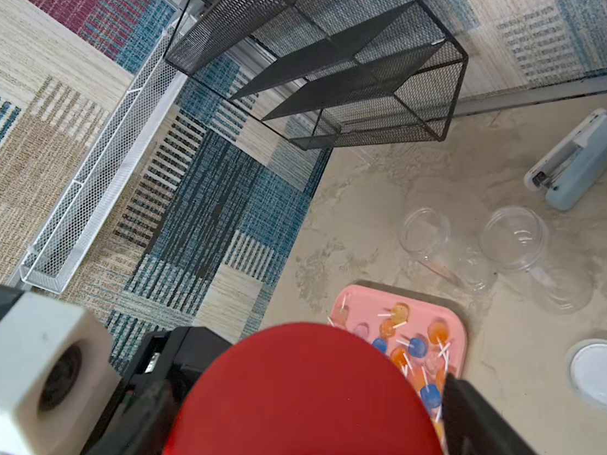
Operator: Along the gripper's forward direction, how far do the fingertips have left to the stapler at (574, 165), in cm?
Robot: 30.0 cm.
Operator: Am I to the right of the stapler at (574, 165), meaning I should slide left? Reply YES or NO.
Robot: NO.
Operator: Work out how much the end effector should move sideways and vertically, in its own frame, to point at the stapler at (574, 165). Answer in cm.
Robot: Right by 27.4 cm; down by 5.7 cm.
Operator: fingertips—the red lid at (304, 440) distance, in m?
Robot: 0.012 m.
